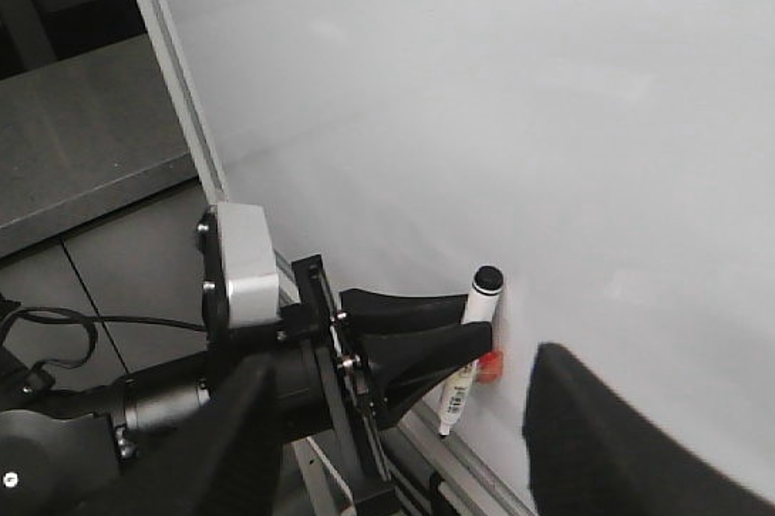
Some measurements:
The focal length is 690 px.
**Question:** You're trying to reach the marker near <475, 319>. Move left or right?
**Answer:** Right

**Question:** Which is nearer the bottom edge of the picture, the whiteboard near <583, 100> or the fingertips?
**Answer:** The fingertips

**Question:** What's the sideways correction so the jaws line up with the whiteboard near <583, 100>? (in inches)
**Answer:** Right by 2.7 inches

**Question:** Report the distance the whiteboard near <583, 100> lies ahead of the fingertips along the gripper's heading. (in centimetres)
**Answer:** 16.1 centimetres

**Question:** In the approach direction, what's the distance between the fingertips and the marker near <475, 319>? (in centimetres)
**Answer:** 21.3 centimetres

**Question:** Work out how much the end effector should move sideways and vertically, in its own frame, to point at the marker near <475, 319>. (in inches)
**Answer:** Right by 1.5 inches and down by 4.1 inches

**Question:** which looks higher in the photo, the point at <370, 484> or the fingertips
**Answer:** The fingertips

